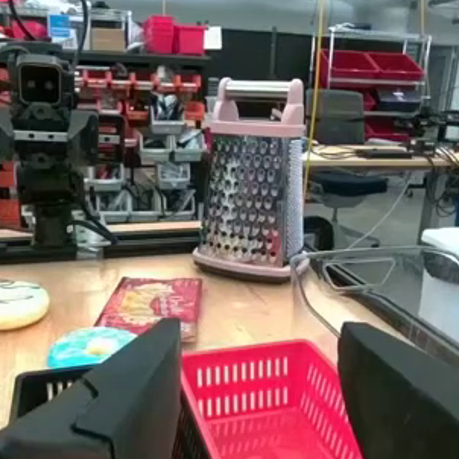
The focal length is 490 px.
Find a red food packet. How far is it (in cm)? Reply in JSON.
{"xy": [145, 301], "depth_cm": 58.1}
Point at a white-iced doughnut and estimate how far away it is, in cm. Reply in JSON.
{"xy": [11, 303], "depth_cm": 51.5}
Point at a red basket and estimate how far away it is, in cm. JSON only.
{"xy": [398, 67], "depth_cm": 460.2}
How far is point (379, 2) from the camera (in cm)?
489.7
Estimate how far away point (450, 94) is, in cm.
510.2
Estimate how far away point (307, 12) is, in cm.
477.4
